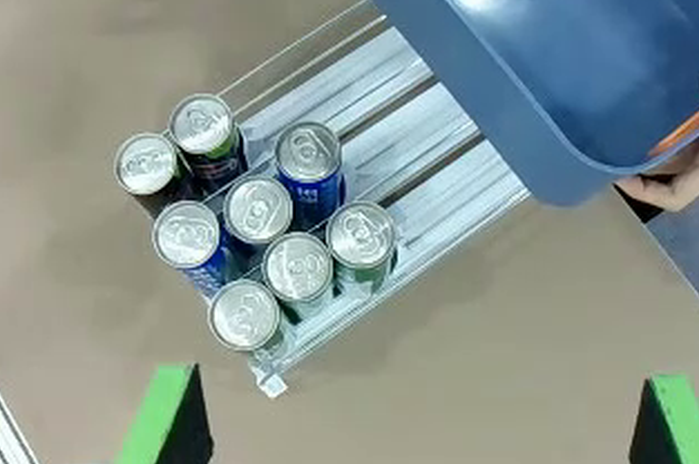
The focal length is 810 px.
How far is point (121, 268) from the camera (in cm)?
71.7
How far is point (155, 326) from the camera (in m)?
0.701
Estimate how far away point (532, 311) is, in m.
0.723
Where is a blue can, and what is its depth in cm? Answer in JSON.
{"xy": [307, 148], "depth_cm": 61.5}
